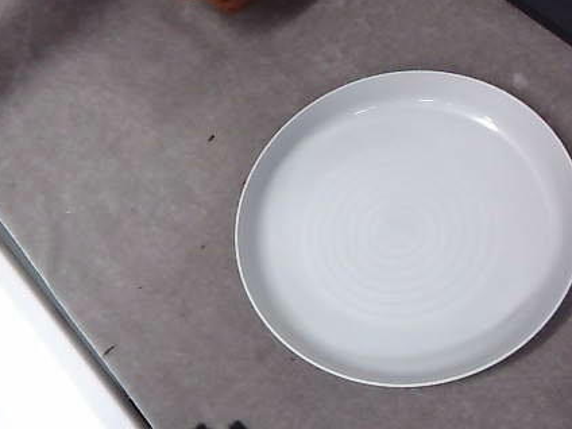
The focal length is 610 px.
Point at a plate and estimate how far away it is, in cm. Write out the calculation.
Position in the image: (412, 212)
Edge pixels: (410, 72), (410, 386)
Size in the image = 386 − 72 = 314 px
True size ≈ 18.4 cm
Depth = focal length × true size ÷ size in the image = 610 × 18.4 ÷ 314 = 35.7 cm
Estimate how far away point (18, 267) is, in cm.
43.9
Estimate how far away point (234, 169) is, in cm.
40.1
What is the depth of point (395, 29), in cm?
38.8
